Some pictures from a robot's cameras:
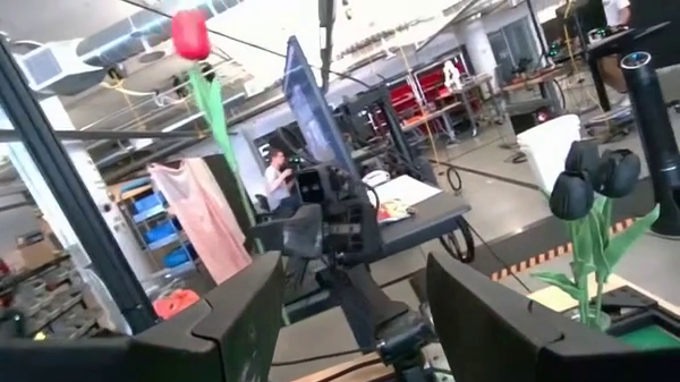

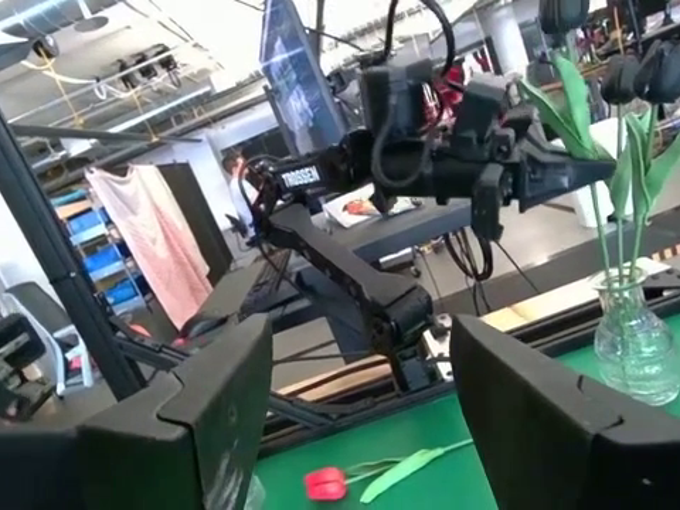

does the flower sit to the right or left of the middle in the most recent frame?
right
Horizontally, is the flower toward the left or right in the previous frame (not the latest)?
right
